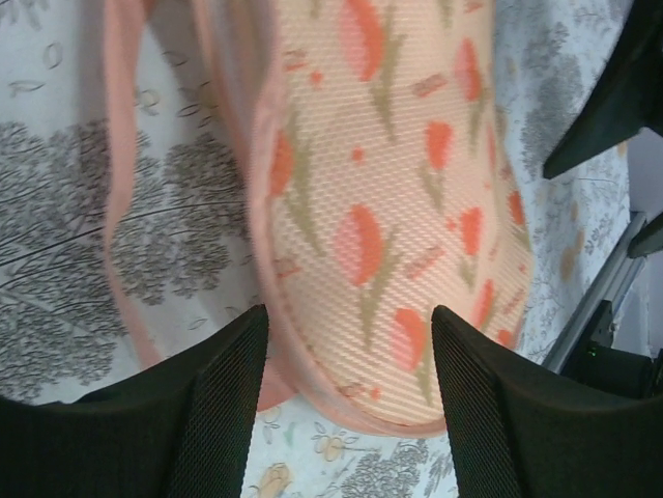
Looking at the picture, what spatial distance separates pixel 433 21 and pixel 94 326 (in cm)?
17.4

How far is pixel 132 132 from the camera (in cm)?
15.7

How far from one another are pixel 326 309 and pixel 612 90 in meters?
0.215

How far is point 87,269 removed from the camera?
152 mm

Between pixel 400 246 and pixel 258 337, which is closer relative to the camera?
pixel 258 337

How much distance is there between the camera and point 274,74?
0.487ft

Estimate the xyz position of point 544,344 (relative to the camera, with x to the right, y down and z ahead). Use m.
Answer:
(0.210, 0.095, 0.425)

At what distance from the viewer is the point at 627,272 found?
1.980 ft

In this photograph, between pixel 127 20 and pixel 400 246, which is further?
pixel 400 246

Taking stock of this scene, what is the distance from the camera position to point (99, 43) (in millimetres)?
149

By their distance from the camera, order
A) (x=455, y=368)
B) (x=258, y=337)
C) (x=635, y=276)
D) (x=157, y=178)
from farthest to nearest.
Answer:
(x=635, y=276) > (x=157, y=178) > (x=258, y=337) > (x=455, y=368)

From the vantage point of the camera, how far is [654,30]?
0.745ft

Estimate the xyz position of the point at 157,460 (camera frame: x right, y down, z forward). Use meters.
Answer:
(-0.025, 0.031, 0.066)

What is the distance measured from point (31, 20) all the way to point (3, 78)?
2.0 centimetres

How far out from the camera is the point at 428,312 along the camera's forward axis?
7.57 inches

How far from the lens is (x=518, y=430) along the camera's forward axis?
69mm

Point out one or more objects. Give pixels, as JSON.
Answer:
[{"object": "pink band", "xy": [117, 156]}]

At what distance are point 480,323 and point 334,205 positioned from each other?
0.402ft
